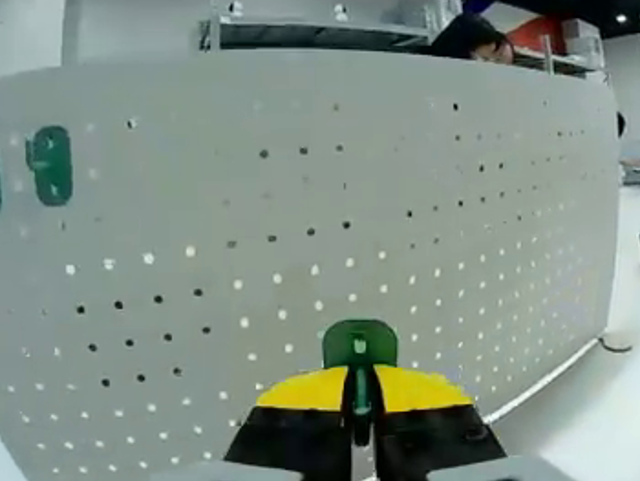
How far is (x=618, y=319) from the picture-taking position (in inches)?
19.28

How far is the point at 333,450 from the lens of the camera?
69mm

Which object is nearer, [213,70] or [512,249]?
[213,70]

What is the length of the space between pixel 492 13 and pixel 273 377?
4.316 meters

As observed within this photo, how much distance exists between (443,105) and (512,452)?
34.3 cm

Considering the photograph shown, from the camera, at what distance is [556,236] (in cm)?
35.8

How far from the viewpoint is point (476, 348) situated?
33.5 cm

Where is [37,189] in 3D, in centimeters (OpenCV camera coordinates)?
(-16.5, -2.2, 17.9)

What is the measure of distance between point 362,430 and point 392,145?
20.2 centimetres

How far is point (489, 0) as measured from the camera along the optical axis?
3.241 m

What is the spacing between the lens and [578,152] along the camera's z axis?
13.94 inches

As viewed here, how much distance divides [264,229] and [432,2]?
2.864 metres

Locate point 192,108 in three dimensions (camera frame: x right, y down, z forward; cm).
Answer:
(-7.5, -7.4, 20.6)

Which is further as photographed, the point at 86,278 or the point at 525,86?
the point at 525,86

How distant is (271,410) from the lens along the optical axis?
8.4cm

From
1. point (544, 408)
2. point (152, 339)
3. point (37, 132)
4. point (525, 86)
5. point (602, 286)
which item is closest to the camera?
point (37, 132)

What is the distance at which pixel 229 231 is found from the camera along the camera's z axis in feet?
0.752

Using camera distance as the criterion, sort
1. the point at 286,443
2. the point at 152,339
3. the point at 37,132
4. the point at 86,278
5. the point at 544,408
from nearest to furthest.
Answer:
the point at 286,443 < the point at 37,132 < the point at 86,278 < the point at 152,339 < the point at 544,408

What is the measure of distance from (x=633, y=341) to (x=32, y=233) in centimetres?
69.1

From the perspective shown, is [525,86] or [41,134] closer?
[41,134]

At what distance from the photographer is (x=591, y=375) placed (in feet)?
1.278

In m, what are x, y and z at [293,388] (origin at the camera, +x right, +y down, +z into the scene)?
(-0.007, 0.039, 0.097)

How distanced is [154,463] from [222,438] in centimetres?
6.0
